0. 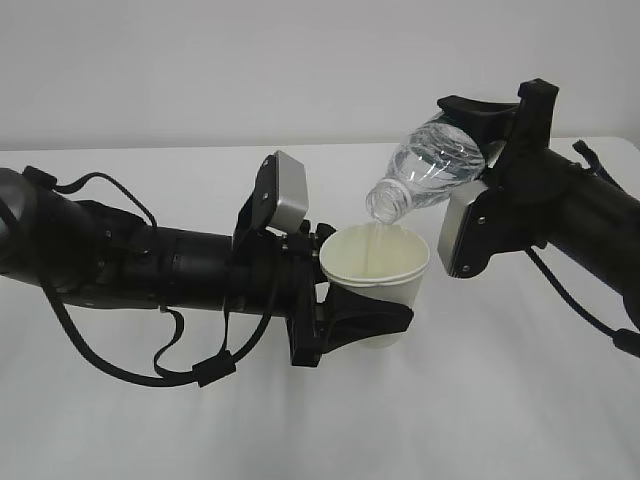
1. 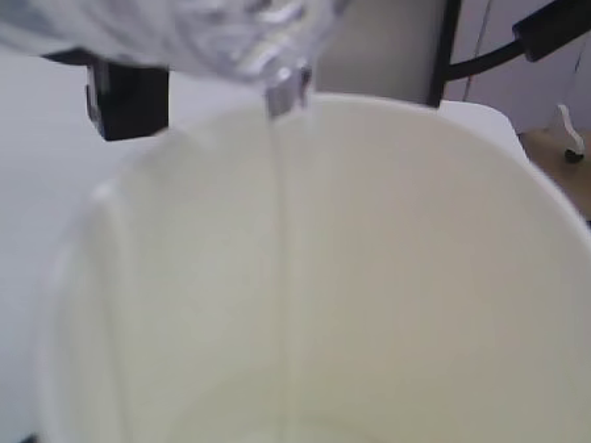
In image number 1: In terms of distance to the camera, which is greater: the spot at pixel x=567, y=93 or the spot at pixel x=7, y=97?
The spot at pixel x=567, y=93
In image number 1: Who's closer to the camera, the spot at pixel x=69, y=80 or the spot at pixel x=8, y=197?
The spot at pixel x=8, y=197
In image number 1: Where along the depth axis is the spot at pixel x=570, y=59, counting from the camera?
222.9cm
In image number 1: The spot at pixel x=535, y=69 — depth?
225.3cm
